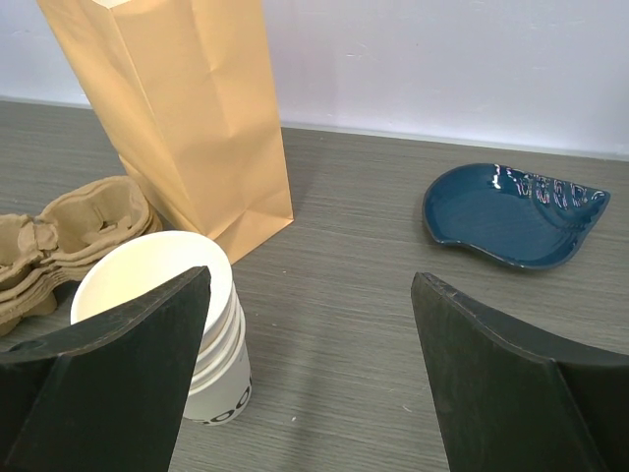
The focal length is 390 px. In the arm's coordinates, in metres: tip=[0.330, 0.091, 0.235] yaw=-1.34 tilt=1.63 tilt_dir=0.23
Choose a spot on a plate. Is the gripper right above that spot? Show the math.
Plate: pixel (529, 220)
Going straight down, the gripper lands at: (326, 445)
Offset right in the image: about 0.236 m
Offset up in the image: about 0.227 m
Image right, in the arm's axes = (cos(yaw), sin(yaw)) = (cos(-1.34), sin(-1.34)) = (0.229, -0.973)
Image up, in the arm's axes = (-sin(yaw), cos(yaw)) = (0.973, 0.229)
Move = offset right * image right + offset up * image up = 0.236 * (0.229, -0.973) + 0.227 * (0.973, 0.229) = (0.275, -0.178) m
Target = tip + move = (0.330, 0.091) + (0.275, -0.178) = (0.605, -0.087) m
Distance to move = sqrt(0.275^2 + (-0.178)^2) = 0.328 m
Lined up (within 0.02 m)? 0.328 >= 0.02, so no
